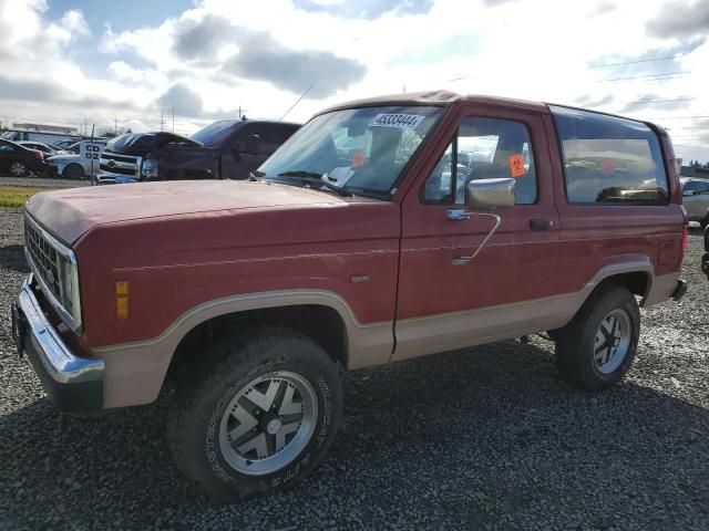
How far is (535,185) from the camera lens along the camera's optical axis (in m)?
3.74

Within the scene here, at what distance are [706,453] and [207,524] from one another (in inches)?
122

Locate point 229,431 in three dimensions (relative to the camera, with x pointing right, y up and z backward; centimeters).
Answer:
(-62, -83, -281)

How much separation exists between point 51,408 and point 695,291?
8.29 m

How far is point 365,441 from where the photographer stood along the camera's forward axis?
344 cm

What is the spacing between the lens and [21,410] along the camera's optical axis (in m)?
3.52

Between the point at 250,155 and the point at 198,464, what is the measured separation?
7.26 metres

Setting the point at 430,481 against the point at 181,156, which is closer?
the point at 430,481

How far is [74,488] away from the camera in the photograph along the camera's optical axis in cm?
282

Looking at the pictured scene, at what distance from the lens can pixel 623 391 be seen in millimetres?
4520

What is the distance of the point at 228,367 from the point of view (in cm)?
263

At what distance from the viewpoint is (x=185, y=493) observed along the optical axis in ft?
9.33

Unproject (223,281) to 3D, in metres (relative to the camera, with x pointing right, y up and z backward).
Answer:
(-0.58, -0.07, -2.50)

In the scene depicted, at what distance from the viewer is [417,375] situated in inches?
178

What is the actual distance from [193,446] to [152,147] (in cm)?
953

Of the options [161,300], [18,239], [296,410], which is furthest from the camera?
[18,239]

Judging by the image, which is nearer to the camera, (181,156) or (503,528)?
(503,528)

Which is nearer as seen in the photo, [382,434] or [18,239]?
[382,434]

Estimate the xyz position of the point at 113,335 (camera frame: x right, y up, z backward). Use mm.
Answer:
(-1004, -293, -2346)

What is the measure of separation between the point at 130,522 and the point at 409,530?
1.30 metres

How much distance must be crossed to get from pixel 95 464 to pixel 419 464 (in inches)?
70.1

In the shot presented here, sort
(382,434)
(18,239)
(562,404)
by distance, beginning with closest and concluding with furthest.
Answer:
(382,434) → (562,404) → (18,239)

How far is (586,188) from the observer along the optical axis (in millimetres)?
4055
